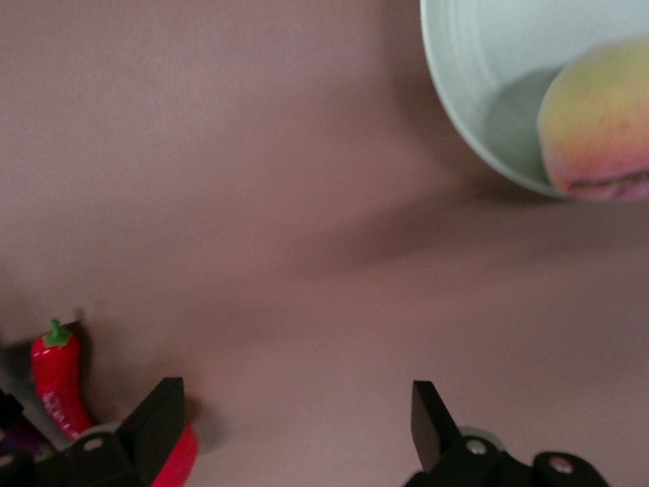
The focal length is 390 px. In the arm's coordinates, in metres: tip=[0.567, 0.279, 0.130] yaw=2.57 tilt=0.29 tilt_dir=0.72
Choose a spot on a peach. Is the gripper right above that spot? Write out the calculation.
Peach: at (598, 122)
Where the gripper would land: (325, 256)
Gap right in the image: about 0.142 m
Gap up in the image: about 0.099 m
Image right, in the arm's axes = (cos(yaw), sin(yaw)) = (cos(2.57), sin(2.57)) = (-0.841, 0.541)
Image up, in the arm's axes = (-sin(yaw), cos(yaw)) = (-0.541, -0.841)
Move = gap right * image right + gap up * image up = 0.142 * (-0.841, 0.541) + 0.099 * (-0.541, -0.841) = (-0.173, -0.006) m
Goal = tip + move = (0.567, 0.279) + (-0.173, -0.006) = (0.394, 0.273) m
Distance to move = sqrt((-0.173)^2 + (-0.006)^2) = 0.173 m
Lined up (within 0.02 m)? 0.173 >= 0.02, so no
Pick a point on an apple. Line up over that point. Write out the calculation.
Apple: at (184, 462)
Where the gripper would land: (325, 256)
Gap right in the image: about -0.116 m
Gap up in the image: about -0.172 m
Image right, in the arm's axes = (cos(yaw), sin(yaw)) = (cos(2.57), sin(2.57)) = (-0.841, 0.541)
Image up, in the arm's axes = (-sin(yaw), cos(yaw)) = (-0.541, -0.841)
Move = gap right * image right + gap up * image up = -0.116 * (-0.841, 0.541) + (-0.172) * (-0.541, -0.841) = (0.191, 0.082) m
Goal = tip + move = (0.567, 0.279) + (0.191, 0.082) = (0.758, 0.361) m
Distance to move = sqrt(0.191^2 + 0.082^2) = 0.208 m
Lined up already (within 0.02 m)? 0.208 >= 0.02, so no
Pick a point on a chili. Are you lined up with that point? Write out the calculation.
Chili: at (56, 386)
Where the gripper would land: (325, 256)
Gap right in the image: about -0.228 m
Gap up in the image: about -0.118 m
Image right, in the arm's axes = (cos(yaw), sin(yaw)) = (cos(2.57), sin(2.57)) = (-0.841, 0.541)
Image up, in the arm's axes = (-sin(yaw), cos(yaw)) = (-0.541, -0.841)
Move = gap right * image right + gap up * image up = -0.228 * (-0.841, 0.541) + (-0.118) * (-0.541, -0.841) = (0.256, -0.024) m
Goal = tip + move = (0.567, 0.279) + (0.256, -0.024) = (0.823, 0.255) m
Distance to move = sqrt(0.256^2 + (-0.024)^2) = 0.257 m
Lined up (within 0.02 m)? 0.257 >= 0.02, so no
